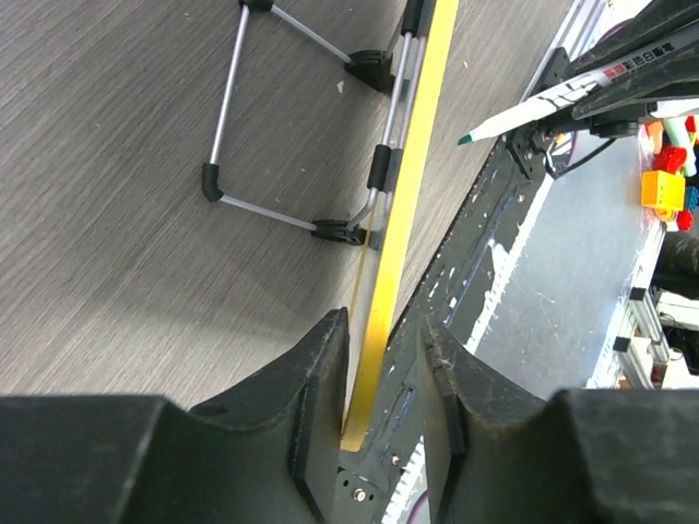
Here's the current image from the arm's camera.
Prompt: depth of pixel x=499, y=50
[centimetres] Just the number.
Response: 55.0

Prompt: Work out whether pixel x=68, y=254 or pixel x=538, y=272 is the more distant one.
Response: pixel x=538, y=272

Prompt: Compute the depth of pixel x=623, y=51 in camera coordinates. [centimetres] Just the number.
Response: 19.0

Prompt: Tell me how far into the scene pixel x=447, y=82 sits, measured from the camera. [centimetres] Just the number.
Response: 49.3

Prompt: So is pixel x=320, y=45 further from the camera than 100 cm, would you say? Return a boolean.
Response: false

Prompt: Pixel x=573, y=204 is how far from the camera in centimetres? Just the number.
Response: 69.6

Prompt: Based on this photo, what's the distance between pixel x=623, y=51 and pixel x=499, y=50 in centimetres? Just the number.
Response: 40.1

